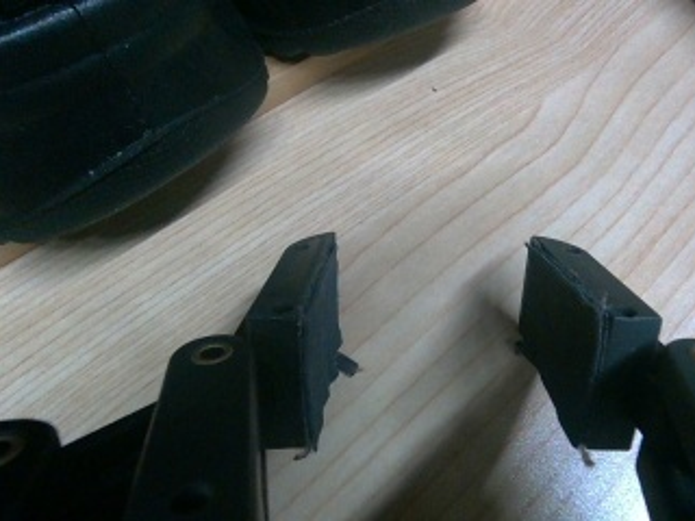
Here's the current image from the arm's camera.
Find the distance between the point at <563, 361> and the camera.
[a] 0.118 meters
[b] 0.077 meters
b
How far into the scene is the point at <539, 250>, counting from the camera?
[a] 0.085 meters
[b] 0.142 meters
a
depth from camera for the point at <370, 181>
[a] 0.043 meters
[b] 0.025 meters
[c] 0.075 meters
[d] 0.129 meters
d
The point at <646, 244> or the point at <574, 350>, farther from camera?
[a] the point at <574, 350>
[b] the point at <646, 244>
b
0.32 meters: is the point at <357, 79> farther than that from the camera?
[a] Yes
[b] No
b
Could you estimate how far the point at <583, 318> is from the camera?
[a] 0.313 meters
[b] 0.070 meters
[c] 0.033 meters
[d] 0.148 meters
b
